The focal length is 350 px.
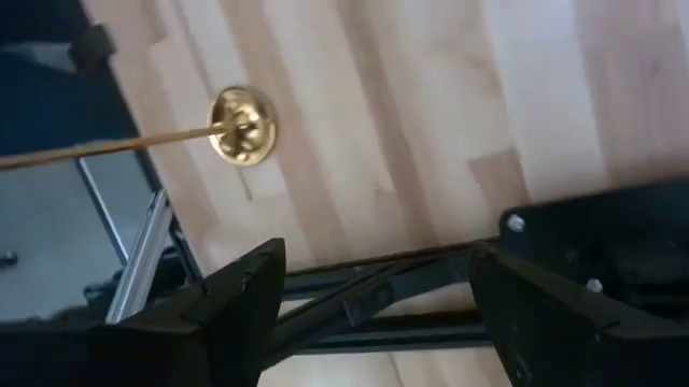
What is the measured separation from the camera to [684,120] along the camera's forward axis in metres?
0.194

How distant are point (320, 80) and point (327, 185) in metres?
0.082

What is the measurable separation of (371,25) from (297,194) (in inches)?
5.62

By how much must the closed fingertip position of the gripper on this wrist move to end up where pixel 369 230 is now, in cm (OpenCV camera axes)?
(1.0, 1.1, 17.4)

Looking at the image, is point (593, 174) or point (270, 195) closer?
point (593, 174)

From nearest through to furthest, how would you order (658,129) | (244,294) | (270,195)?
(244,294), (658,129), (270,195)

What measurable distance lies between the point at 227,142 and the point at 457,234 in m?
0.203

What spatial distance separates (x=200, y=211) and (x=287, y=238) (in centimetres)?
9.8

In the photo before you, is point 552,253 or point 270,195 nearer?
point 552,253

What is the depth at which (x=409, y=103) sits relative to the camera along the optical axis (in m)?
0.243

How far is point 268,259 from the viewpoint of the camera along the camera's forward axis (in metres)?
0.089

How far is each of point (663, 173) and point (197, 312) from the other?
0.260 m

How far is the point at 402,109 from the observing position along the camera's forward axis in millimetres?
246

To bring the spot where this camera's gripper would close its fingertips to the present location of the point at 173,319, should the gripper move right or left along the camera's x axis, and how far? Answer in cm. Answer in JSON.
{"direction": "left", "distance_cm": 4.0}

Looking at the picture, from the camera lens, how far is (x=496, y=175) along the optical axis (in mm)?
237

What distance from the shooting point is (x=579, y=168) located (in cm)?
21.8

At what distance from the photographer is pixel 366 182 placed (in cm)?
27.2

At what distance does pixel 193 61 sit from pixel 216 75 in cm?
2.6

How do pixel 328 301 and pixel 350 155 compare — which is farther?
pixel 350 155

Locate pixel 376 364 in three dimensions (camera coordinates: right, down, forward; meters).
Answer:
(0.028, 0.150, 0.305)

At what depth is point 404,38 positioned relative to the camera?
0.232 m

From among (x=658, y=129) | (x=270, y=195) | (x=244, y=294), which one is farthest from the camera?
(x=270, y=195)

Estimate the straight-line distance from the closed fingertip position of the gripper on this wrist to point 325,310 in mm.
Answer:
113

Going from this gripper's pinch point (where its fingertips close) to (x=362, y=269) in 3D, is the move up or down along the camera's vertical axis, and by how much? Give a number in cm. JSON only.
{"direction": "down", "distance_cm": 4.1}

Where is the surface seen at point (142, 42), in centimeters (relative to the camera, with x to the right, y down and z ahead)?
(-18.0, -13.6, 30.9)

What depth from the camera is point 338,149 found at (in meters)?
0.272

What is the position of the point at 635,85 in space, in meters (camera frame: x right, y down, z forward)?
(0.166, -0.062, 0.197)
